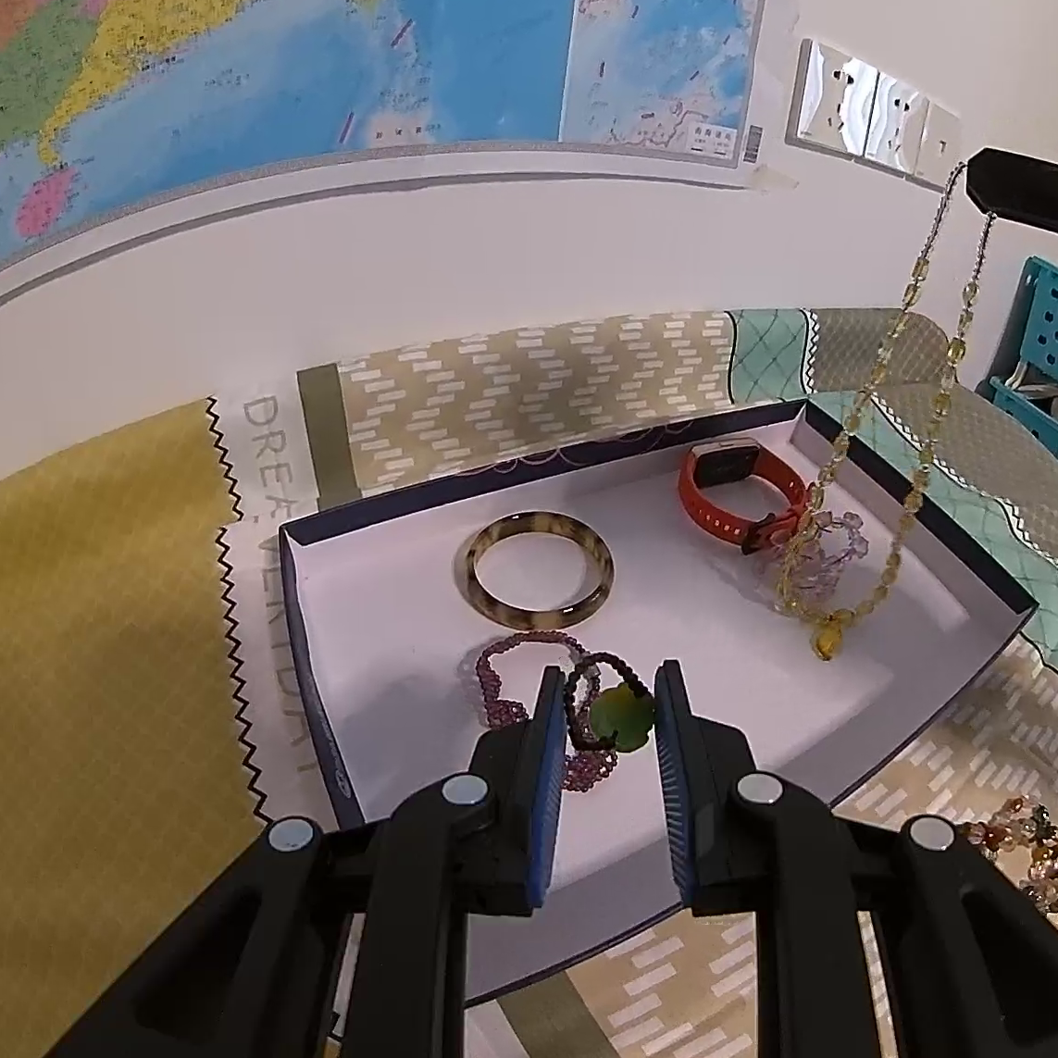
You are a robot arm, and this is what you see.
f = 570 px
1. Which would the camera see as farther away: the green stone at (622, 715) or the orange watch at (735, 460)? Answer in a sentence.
I think the orange watch.
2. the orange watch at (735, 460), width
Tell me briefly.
Just about 0.065 m.
